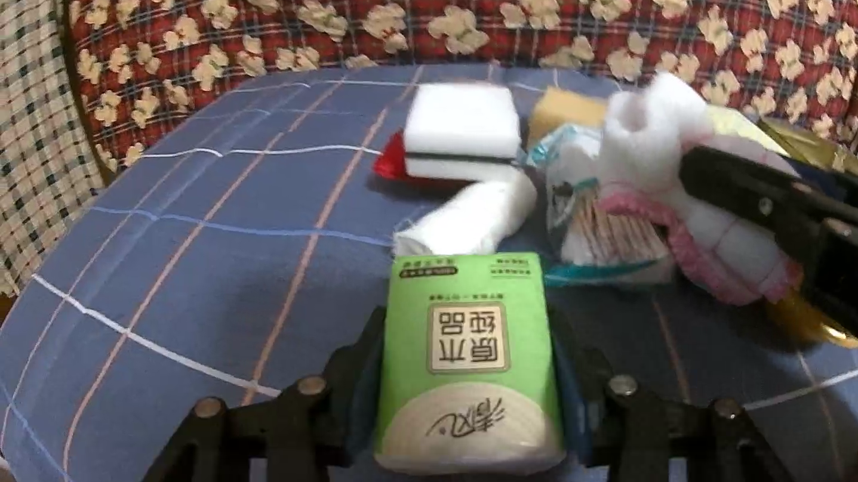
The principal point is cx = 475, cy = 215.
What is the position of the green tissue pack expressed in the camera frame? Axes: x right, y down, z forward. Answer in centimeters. 0.1, 3.4, 9.2
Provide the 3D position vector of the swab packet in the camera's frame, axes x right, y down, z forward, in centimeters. 6.0, 0.1, 16.2
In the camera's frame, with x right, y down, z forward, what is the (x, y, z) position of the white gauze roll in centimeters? 0.2, -0.4, 16.2
